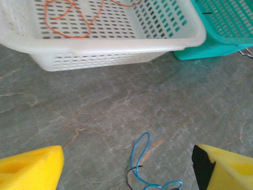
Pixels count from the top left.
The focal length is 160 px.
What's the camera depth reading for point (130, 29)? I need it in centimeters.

Point (130, 29) sits about 32.1 cm away.

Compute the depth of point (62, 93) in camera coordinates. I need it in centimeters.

Roughly 22.1 cm.

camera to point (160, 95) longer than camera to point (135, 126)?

yes

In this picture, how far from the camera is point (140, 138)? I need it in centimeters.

24.1 cm, roughly.

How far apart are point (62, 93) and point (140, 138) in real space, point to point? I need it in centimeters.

That's roughly 13.4 cm.

